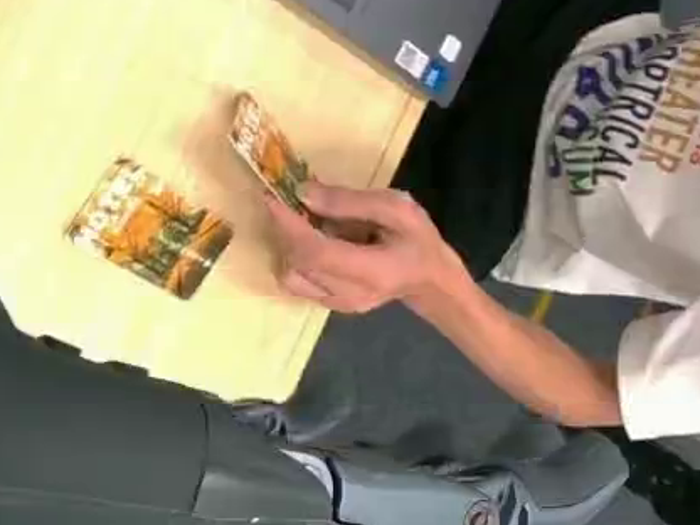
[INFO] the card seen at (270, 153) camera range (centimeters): 43.6
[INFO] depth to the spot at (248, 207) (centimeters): 45.9
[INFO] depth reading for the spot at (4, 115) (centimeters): 36.9
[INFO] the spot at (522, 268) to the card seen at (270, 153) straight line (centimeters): 49.4
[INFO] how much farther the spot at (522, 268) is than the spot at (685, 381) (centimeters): 30.1
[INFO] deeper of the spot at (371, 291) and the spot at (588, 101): spot at (588, 101)
